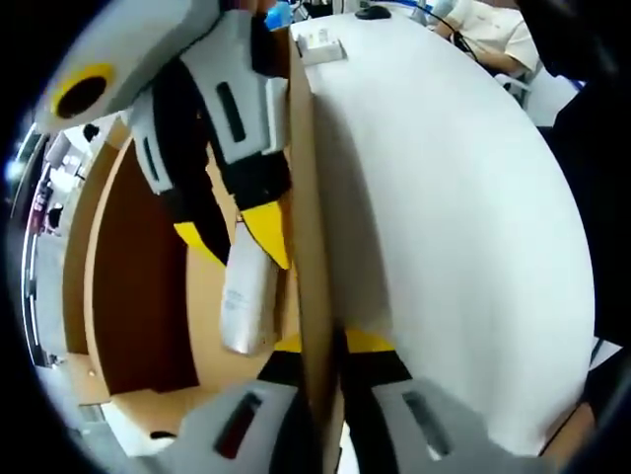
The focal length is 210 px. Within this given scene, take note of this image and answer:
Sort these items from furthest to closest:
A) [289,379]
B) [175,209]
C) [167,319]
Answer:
[167,319] → [175,209] → [289,379]

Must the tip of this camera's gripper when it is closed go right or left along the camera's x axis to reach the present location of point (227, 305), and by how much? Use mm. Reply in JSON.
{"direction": "left", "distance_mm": 60}

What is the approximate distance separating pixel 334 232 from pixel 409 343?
3.60 inches

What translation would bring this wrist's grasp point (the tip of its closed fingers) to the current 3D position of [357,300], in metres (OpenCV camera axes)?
(0.020, -0.010, 0.006)

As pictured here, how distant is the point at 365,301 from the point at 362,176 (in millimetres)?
92

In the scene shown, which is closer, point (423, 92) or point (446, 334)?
point (446, 334)

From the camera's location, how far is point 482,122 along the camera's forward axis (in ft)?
0.493

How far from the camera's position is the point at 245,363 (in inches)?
4.99

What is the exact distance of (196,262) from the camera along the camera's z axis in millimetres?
160

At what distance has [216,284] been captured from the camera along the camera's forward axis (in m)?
0.150

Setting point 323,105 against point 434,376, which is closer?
point 434,376

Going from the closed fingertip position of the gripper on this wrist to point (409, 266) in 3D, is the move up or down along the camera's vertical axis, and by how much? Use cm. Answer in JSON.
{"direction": "up", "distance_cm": 3.2}

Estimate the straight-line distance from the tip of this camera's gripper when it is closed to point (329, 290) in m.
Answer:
0.018

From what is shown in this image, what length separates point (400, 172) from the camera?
0.150 metres

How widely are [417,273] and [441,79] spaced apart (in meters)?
0.242

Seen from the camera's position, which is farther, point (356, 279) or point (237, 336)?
point (356, 279)

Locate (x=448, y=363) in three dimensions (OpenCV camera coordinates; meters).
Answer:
(0.079, 0.085, 0.106)

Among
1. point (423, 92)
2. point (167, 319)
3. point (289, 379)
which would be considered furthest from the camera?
point (423, 92)

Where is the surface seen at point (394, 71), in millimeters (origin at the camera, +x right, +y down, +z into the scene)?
(81, -210, 191)

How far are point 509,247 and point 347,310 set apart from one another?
134 mm

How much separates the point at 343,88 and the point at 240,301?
0.762 feet

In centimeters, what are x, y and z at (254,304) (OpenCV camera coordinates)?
(-4.3, 3.8, 11.0)

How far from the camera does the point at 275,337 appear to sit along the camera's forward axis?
12.8cm

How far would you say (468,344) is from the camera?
4.19 inches

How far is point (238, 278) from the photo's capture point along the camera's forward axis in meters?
0.113

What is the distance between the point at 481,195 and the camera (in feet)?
0.435

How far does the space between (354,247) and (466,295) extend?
0.285ft
